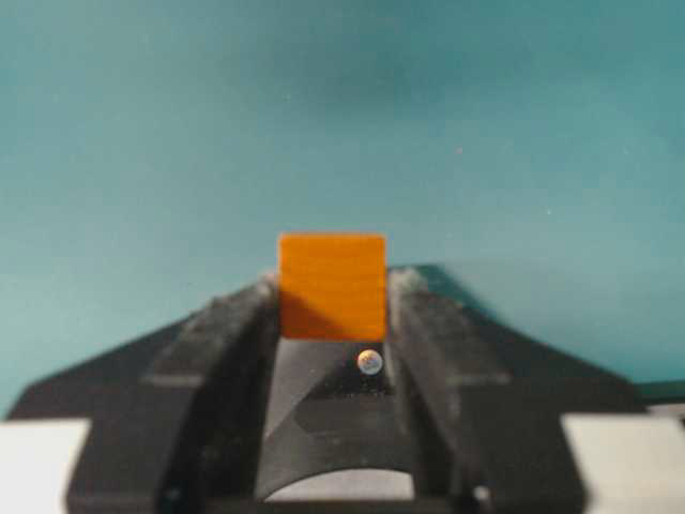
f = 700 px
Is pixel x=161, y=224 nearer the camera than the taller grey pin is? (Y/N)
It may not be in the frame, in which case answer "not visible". not visible
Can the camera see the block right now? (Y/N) Y
